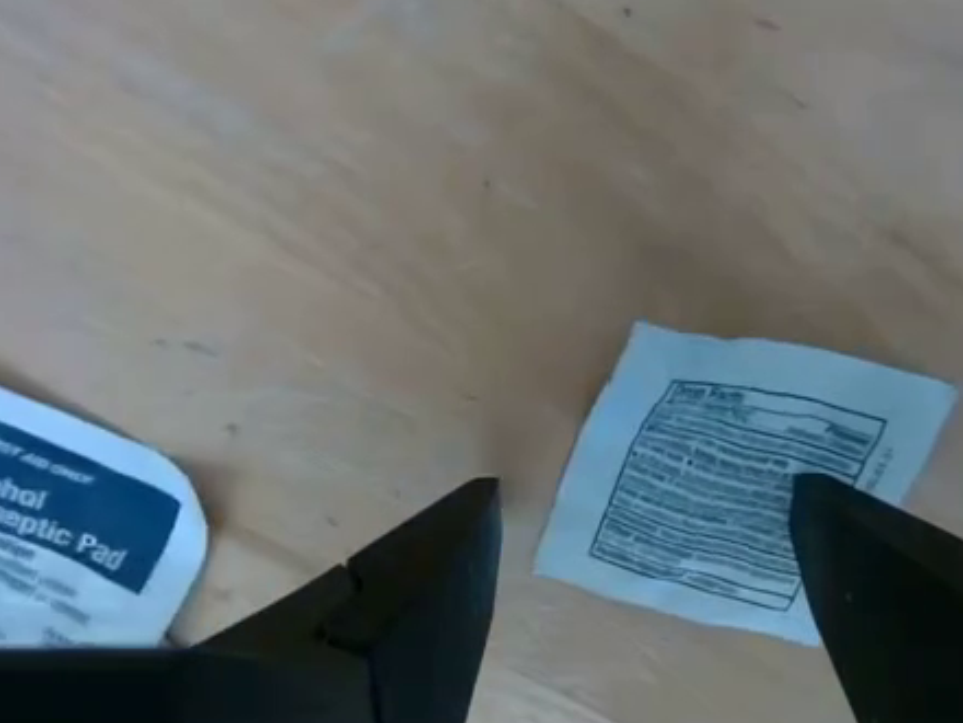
Operator: Which direction and how far sideways to align the fingertips with the white packet seen at (40, 533)? Give it in centimetres.
Robot: left: 10.1cm
Operator: How far past the fingertips, in the pointing direction, is the white packet seen at (40, 533)? Give it in centimetres.
Robot: around 0.5cm
Operator: Wrist camera view: which way, up or down, to aim the gripper at the white packet seen at (40, 533)?
Robot: down
